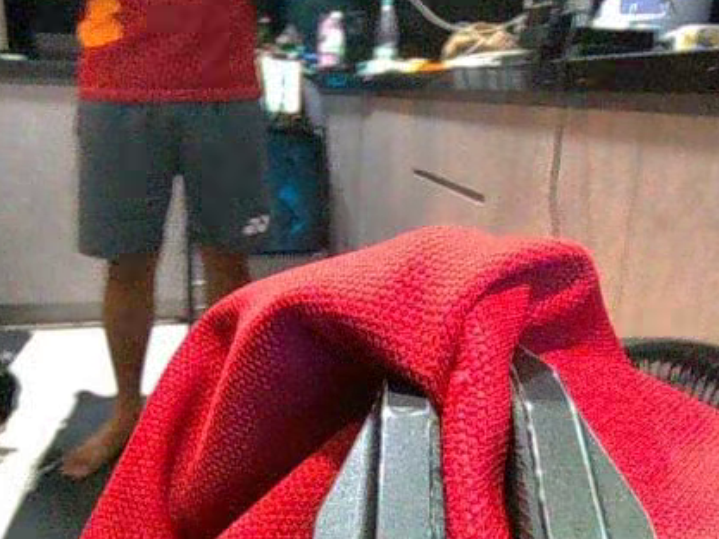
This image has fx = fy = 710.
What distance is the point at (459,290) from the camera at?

0.087 m.

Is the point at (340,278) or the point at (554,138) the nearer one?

The point at (340,278).

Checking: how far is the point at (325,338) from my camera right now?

0.098 m.

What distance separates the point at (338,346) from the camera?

0.097 m.

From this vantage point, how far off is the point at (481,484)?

0.074 m.

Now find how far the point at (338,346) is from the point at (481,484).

0.030 m.

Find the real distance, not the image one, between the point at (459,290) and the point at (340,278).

0.018 m.

